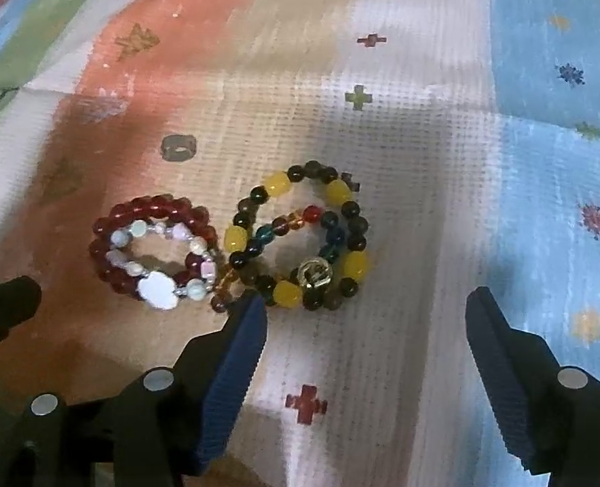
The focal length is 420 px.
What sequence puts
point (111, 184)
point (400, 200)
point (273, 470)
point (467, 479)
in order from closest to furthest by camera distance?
point (467, 479), point (273, 470), point (400, 200), point (111, 184)

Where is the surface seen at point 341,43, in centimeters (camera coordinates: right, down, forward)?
(2.4, -13.3, 25.6)

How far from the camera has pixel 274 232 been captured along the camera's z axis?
217 mm

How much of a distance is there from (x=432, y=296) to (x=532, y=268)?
54mm

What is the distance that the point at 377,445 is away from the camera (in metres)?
0.172

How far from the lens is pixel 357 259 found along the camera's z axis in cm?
20.1

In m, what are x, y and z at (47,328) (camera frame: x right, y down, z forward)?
(-0.152, 0.054, 0.213)

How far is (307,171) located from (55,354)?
0.599 ft

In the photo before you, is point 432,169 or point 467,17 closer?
point 432,169

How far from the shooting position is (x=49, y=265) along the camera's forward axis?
228mm

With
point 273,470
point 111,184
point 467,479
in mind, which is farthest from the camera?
point 111,184

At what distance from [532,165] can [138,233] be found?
223 millimetres

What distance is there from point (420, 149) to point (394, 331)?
0.099 m

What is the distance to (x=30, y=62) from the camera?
314mm

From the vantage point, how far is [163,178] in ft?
0.790

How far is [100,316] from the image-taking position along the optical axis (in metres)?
0.215

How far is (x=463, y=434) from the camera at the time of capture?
16.4 cm

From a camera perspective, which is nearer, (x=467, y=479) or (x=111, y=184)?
(x=467, y=479)

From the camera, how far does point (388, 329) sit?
190mm

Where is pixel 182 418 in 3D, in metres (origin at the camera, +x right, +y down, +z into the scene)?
(-0.025, 0.035, 0.077)

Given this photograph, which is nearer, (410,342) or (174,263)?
(410,342)

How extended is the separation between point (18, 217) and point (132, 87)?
4.90 inches

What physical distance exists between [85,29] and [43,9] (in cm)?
12.0
